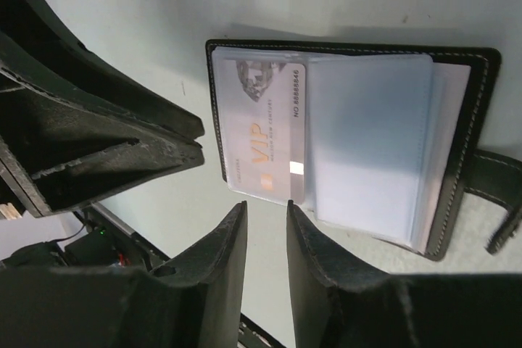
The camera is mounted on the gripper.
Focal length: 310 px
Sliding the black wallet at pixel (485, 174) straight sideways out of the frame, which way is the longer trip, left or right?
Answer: Left.
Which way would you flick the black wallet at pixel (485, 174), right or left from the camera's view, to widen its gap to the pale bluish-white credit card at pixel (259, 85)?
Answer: Right.
